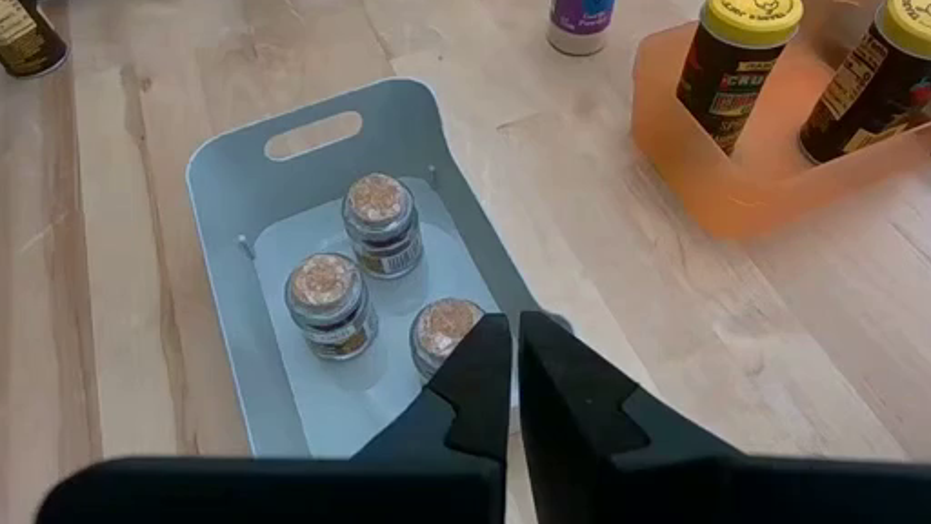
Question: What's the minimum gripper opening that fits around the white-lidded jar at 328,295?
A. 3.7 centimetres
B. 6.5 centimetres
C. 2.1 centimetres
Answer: A. 3.7 centimetres

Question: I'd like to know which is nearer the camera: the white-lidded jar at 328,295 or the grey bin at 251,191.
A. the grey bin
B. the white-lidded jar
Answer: B. the white-lidded jar

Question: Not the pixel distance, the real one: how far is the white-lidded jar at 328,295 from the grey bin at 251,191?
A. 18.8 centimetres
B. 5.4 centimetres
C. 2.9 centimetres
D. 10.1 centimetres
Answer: D. 10.1 centimetres

